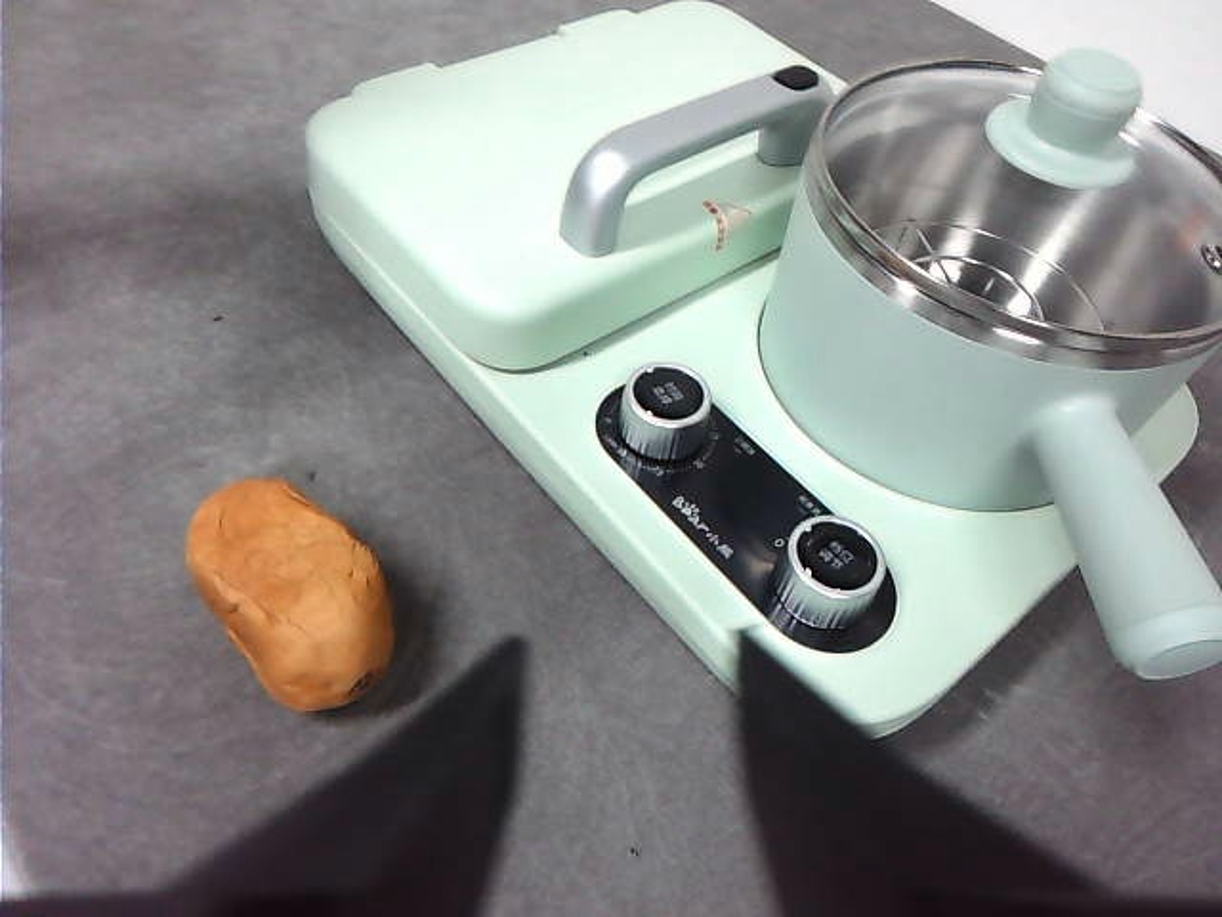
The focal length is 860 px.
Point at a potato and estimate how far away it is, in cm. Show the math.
Position in the image: (294, 587)
Opposite edges: (226, 487), (366, 690)
Apparent size = sqrt((366 - 226)^2 + (690 - 487)^2) = 247 px
Physical size ≈ 8.9 cm
Distance from the camera = focal length * physical size / apparent size = 860 * 8.9 / 247 = 31.0 cm
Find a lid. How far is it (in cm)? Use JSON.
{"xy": [1041, 218], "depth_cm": 28.2}
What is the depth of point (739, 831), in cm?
29.5
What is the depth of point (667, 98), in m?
0.415
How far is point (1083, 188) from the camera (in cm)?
27.4
